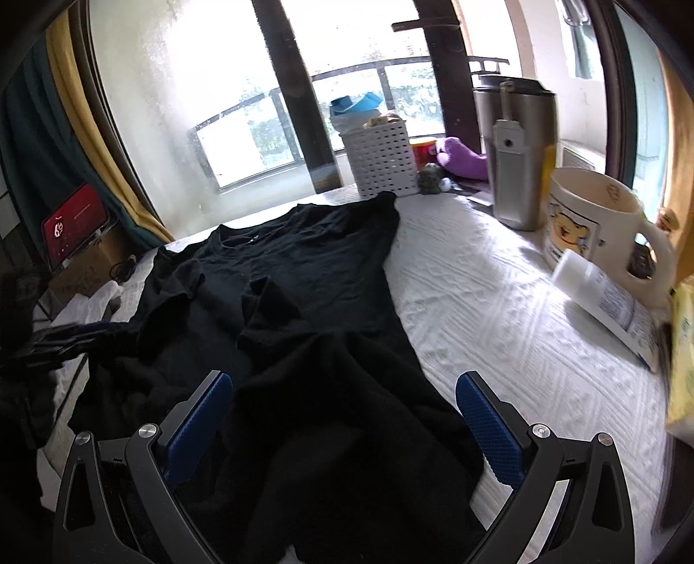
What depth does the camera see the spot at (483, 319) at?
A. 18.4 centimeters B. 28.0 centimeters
A. 18.4 centimeters
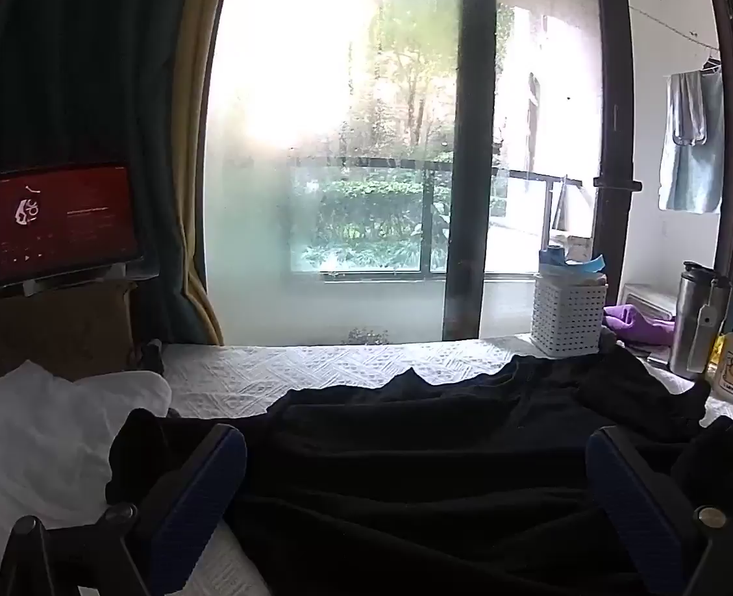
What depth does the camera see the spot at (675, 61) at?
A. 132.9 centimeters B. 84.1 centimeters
A. 132.9 centimeters
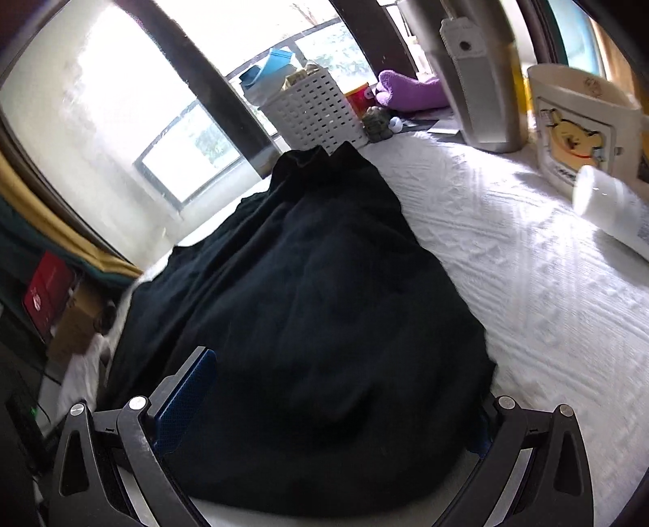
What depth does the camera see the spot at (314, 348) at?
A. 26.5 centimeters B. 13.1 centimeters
B. 13.1 centimeters
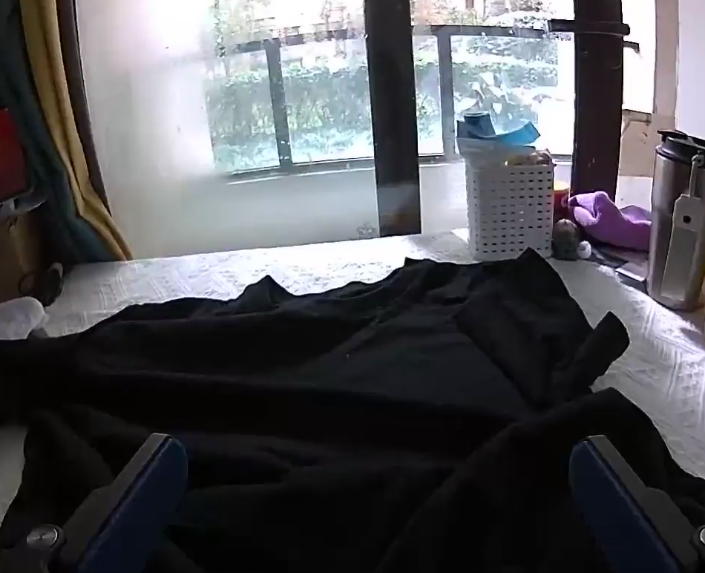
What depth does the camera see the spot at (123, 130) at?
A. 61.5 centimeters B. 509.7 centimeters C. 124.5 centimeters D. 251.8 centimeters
A. 61.5 centimeters
